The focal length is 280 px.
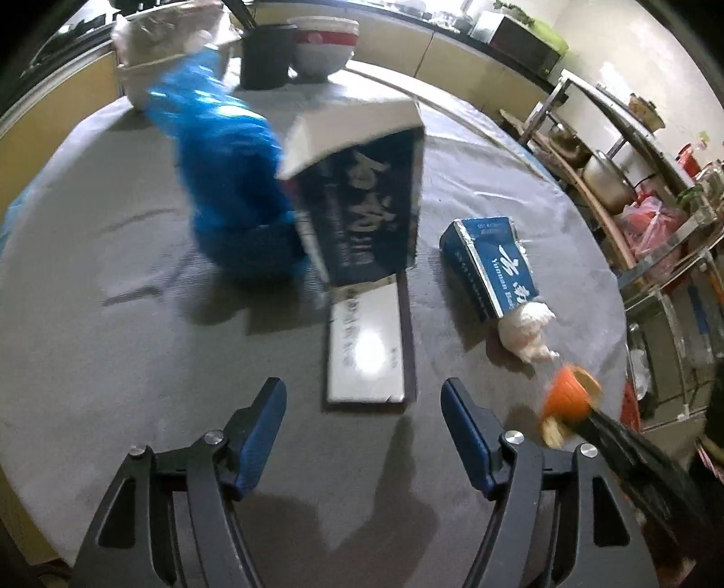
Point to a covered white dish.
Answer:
(163,49)

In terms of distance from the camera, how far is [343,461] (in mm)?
129

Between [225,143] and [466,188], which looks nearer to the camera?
[225,143]

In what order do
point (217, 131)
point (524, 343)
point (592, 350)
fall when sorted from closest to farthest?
point (217, 131) → point (524, 343) → point (592, 350)

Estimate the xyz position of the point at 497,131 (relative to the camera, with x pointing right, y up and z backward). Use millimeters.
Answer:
(271, 358, -423)

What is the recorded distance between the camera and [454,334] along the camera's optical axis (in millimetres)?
180

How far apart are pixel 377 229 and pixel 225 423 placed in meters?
0.12

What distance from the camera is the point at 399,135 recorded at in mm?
84

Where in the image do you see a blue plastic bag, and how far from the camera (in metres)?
(226, 180), 0.089 metres

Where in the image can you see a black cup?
[265,54]

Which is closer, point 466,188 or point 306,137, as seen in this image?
point 306,137

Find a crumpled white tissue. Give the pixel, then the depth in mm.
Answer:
[527,329], 158 mm

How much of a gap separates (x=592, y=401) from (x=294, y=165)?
0.653 feet

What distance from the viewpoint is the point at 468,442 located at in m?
0.08

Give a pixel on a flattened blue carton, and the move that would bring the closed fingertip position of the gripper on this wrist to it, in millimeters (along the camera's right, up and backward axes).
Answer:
(490, 260), offset (85, 68, -36)

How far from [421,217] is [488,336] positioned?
0.11m

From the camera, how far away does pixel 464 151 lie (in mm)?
315

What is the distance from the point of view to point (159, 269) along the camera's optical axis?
0.470ft

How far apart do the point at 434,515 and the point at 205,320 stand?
17.3cm

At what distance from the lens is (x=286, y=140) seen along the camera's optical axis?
0.23 metres

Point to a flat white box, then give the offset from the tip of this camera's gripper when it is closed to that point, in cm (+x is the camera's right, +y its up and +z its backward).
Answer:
(366, 348), offset (0.3, 1.5, -1.2)

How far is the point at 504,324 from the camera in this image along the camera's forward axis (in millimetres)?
166

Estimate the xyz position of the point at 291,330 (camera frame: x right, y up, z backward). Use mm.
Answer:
(-39, -11, -152)
